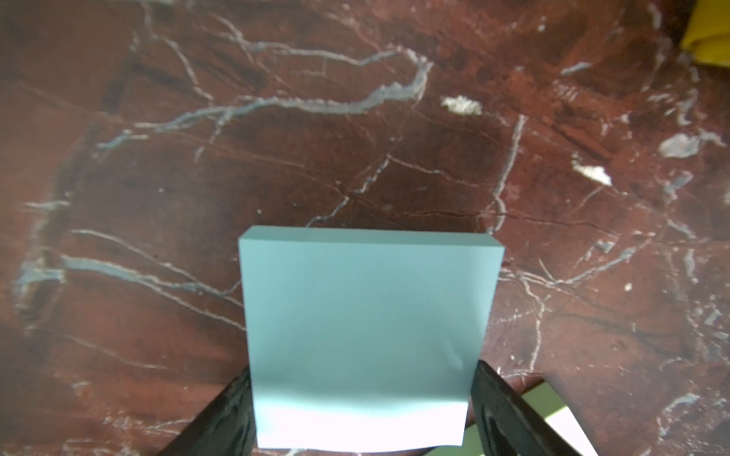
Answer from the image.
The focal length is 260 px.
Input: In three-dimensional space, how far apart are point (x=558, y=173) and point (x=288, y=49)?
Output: 8.7 cm or so.
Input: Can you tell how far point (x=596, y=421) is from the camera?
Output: 11.8 cm or so.
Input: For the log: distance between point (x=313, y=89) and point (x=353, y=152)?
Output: I get 1.9 cm.
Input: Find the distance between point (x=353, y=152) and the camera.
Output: That's 7.5 cm.
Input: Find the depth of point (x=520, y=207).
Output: About 8.4 cm from the camera.
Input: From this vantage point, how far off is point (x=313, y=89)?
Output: Roughly 6.9 cm.
